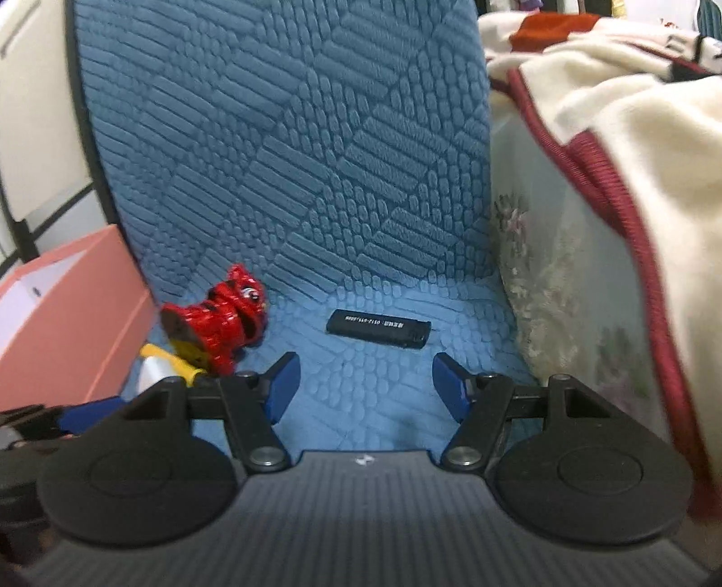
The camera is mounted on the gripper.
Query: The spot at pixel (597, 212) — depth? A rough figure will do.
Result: Around 0.13 metres.
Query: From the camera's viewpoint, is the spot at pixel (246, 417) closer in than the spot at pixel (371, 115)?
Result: Yes.
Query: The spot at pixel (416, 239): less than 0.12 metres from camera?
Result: No.
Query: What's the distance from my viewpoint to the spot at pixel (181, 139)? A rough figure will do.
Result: Around 0.24 metres.
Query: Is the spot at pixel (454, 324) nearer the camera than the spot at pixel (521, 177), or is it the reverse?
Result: The spot at pixel (521, 177).
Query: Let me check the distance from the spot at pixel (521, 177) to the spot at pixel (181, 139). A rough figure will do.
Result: Around 0.28 metres.
